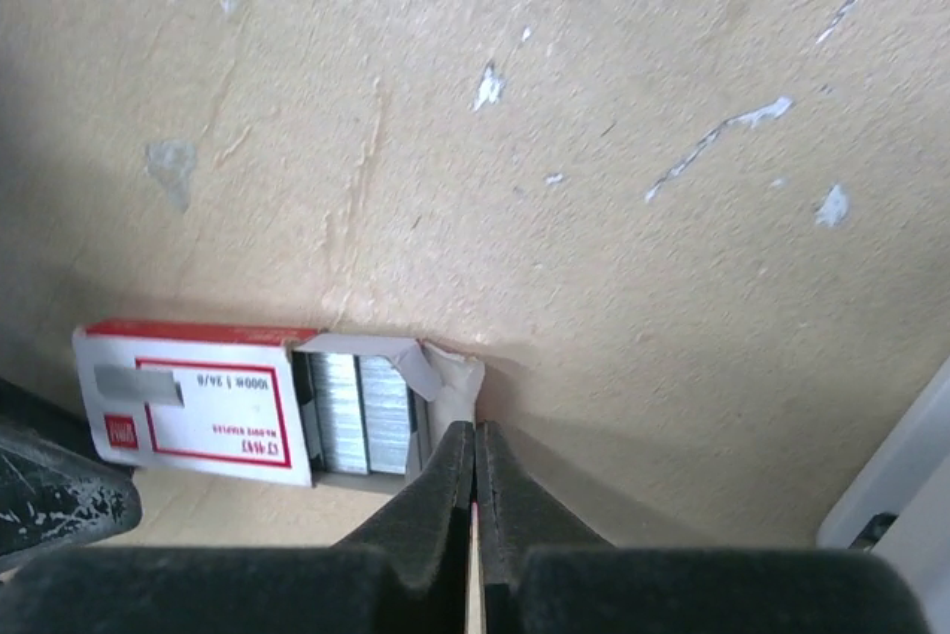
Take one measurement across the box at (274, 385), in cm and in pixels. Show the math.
Real size ~ 3.9 cm
Edges: (266, 480), (280, 329)
Apparent size = sqrt((280 - 266)**2 + (480 - 329)**2) = 152 px
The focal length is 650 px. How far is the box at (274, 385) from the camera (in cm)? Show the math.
Distance from the camera = focal length * real size / apparent size = 650 * 3.9 / 152 = 16.7 cm
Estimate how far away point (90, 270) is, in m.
0.181
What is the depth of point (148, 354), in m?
0.162
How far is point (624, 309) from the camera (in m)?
0.139
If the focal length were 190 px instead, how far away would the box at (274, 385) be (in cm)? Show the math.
Distance from the camera = focal length * real size / apparent size = 190 * 3.9 / 152 = 4.9 cm
